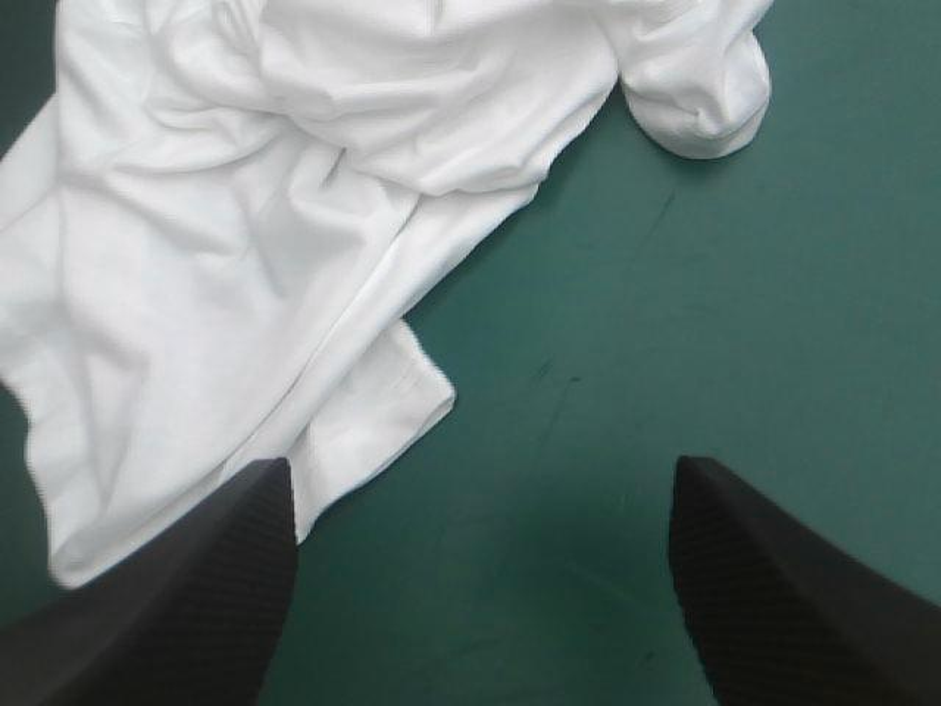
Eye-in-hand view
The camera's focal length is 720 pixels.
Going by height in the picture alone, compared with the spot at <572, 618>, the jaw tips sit higher.
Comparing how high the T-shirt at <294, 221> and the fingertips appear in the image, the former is higher.
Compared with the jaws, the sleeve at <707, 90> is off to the right.
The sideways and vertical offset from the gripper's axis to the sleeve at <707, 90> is 91 mm right and 56 mm up.
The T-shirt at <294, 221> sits 221 mm from the gripper's fingertips.
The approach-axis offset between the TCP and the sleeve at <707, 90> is 196 mm.
